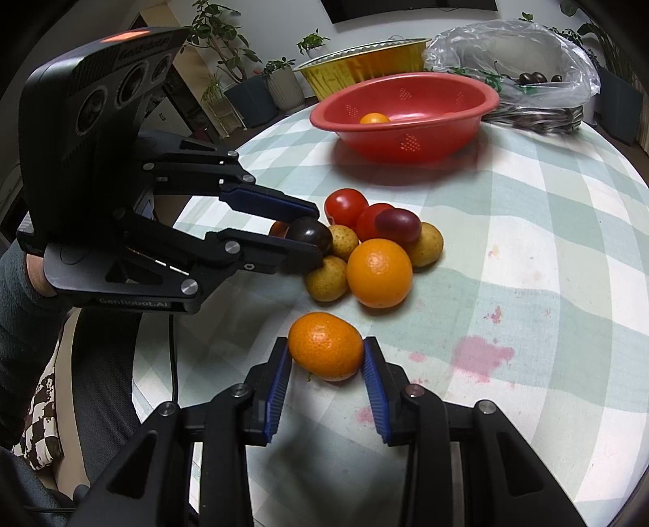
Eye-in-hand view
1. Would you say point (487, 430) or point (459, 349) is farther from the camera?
point (459, 349)
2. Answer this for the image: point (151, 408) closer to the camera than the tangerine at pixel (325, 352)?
no
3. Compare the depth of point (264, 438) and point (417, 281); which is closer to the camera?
point (264, 438)
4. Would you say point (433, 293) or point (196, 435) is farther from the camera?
point (433, 293)
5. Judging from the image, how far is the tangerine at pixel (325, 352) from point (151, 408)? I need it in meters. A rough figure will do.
0.17m
